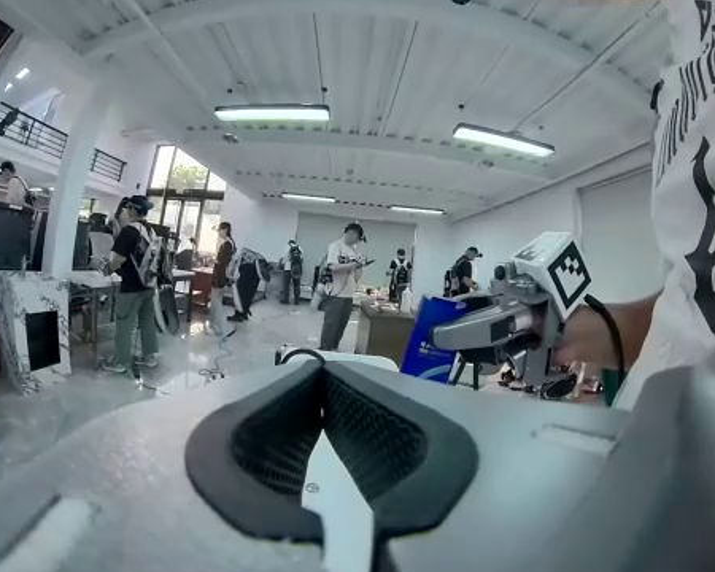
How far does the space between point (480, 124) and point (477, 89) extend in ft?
2.036

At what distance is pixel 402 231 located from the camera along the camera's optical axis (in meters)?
4.973

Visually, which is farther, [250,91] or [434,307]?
[250,91]

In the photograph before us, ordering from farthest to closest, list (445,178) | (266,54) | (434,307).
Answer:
(445,178)
(266,54)
(434,307)

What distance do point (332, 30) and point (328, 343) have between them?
126.16 inches

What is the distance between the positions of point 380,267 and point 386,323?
2.671 meters

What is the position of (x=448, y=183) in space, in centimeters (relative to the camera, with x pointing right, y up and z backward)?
(176.1, 186.1, -418.8)

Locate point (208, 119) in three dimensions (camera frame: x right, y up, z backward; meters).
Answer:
(-1.902, 2.152, -2.285)

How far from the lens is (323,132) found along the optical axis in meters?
2.701

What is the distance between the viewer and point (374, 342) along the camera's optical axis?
2.468 metres

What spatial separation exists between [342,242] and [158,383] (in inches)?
97.36

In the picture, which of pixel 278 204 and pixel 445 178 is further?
pixel 278 204

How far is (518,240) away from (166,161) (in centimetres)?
810.0

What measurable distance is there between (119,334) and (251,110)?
2.405 metres

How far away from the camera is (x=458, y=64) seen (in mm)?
1452

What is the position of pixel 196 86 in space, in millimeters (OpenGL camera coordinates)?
(-1544, 1948, -1526)

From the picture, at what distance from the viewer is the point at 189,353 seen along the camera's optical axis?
2.254m

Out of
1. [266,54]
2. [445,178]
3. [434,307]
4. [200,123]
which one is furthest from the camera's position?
[445,178]

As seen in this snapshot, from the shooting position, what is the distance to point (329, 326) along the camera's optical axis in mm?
3001

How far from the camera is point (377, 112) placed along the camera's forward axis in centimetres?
226.0

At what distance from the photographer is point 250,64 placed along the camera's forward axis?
1454 millimetres

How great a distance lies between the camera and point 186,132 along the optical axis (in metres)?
2.504

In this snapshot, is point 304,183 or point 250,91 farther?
point 304,183
